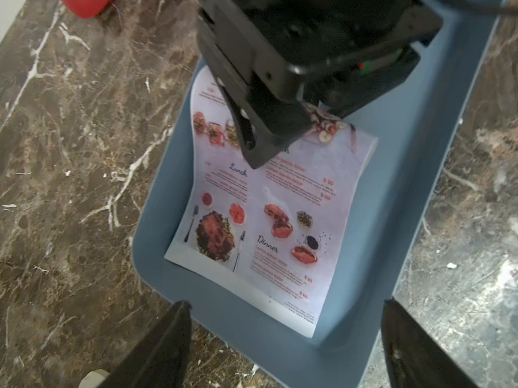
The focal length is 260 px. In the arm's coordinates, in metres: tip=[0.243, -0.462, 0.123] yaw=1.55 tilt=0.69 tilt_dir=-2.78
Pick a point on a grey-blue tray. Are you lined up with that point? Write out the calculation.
Grey-blue tray: pixel (420, 184)
Going straight down, the gripper lands at: (326, 265)
Error right in the picture ≈ 0.064 m
Error up in the picture ≈ 0.051 m
Picture right, in the arm's axes = (cos(yaw), sin(yaw)) = (cos(1.55), sin(1.55)) = (0.021, 1.000)
Picture up, in the arm's axes = (-sin(yaw), cos(yaw)) = (-1.000, 0.021)
Move = error right × picture right + error up × picture up = 0.064 × (0.021, 1.000) + 0.051 × (-1.000, 0.021) = (-0.050, 0.065) m
New position = tip + move = (0.243, -0.462) + (-0.050, 0.065) = (0.193, -0.397) m
Length of the move = √((-0.050)² + 0.065²) = 0.082 m
Lined up (within 0.02 m)? 0.082 ≥ 0.02, so no
